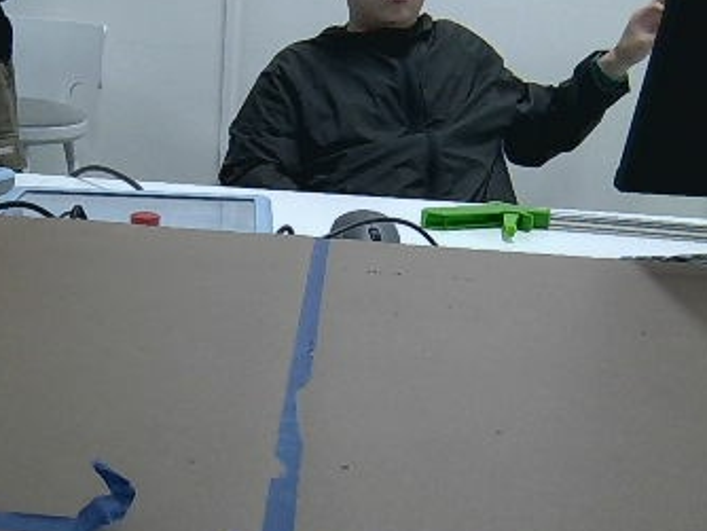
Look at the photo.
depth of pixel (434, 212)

120.2 cm

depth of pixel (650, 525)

32.9 cm

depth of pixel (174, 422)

36.9 cm

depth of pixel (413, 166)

171.1 cm

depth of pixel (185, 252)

61.0 cm

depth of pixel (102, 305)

49.5 cm

